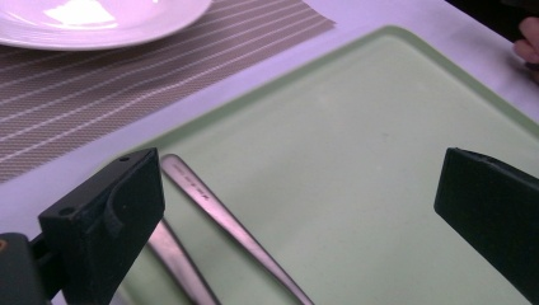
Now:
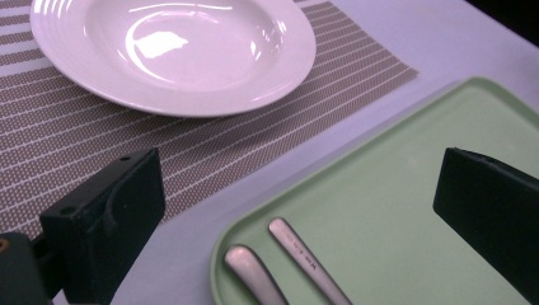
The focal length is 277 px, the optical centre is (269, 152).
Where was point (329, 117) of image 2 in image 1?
[239, 63]
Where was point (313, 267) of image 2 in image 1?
[206, 198]
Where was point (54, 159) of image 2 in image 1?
out of view
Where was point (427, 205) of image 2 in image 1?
[334, 138]
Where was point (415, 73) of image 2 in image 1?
[332, 23]
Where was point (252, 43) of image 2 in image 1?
out of view
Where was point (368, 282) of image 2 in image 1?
[265, 209]
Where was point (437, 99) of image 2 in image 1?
[350, 45]
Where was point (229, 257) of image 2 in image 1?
hidden
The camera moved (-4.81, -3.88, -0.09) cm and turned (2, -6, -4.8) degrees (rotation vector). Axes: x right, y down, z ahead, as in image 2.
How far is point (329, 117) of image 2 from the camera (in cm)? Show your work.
Same point in image 1: (239, 63)
Lens distortion: small
Corrected for the turn = (239, 63) rotated by (-2, 6, 4.8) degrees = (275, 73)
Disparity in x = 275 − 329 = -54 px
Pixels from centre = 275 − 269 = 6 px
Depth = (focal length × move right − pixels from centre × move ahead) ÷ disparity = (277 × (-4.81) − 6 × (-0.09)) ÷ (-54) = (-1332.37 − (-0.54)) ÷ (-54) = -1331.83 ÷ (-54) = 24.7 cm
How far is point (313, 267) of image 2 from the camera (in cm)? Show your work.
Same point in image 1: (206, 198)
Lens distortion: small
Corrected for the turn = (206, 198) rotated by (-2, 6, 4.8) degrees = (232, 203)
Disparity in x = 232 − 313 = -81 px
Pixels from centre = 232 − 269 = -37 px
Depth = (focal length × move right − pixels from centre × move ahead) ÷ disparity = (277 × (-4.81) − (-37) × (-0.09)) ÷ (-81) = (-1332.37 − 3.33) ÷ (-81) = -1335.7 ÷ (-81) = 16.5 cm
